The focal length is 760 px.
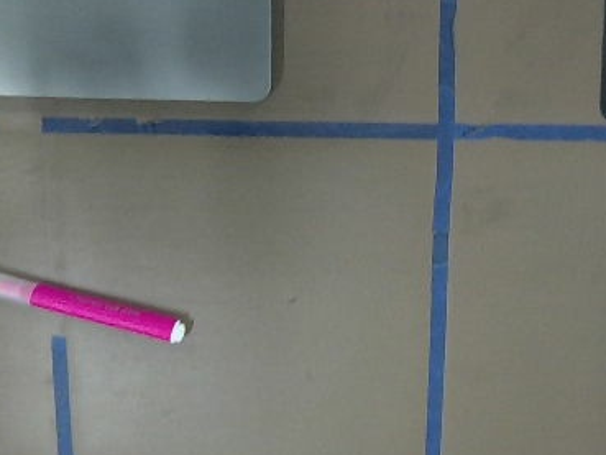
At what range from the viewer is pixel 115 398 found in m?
0.516

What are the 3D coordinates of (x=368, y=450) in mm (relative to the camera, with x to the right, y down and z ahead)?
(44, 148, 502)

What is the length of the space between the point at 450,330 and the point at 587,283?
91 millimetres

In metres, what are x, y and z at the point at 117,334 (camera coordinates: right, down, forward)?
(-0.121, 0.070, 0.508)

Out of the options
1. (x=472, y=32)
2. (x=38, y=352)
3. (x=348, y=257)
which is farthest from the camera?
(x=38, y=352)

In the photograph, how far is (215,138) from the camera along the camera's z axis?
1.574ft

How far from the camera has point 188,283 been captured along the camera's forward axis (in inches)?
19.58

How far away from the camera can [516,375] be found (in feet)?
1.585

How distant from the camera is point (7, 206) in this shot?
502 millimetres

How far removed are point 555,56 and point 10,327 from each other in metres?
0.387

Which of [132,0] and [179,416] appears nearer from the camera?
[132,0]

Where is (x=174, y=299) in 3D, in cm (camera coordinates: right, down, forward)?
(-8.2, 4.7, 50.0)

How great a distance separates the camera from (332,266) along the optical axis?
1.591 feet

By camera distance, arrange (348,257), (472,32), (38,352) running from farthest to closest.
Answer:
(38,352) → (348,257) → (472,32)

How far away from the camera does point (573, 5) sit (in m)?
0.444

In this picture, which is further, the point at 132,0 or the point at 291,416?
the point at 291,416

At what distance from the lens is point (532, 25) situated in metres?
0.448

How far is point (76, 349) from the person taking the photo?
1.683 feet

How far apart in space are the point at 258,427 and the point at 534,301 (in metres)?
0.199

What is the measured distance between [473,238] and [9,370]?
0.318 metres

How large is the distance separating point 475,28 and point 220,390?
28.0cm

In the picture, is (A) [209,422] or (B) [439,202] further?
(A) [209,422]

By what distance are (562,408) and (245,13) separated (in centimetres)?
31.7
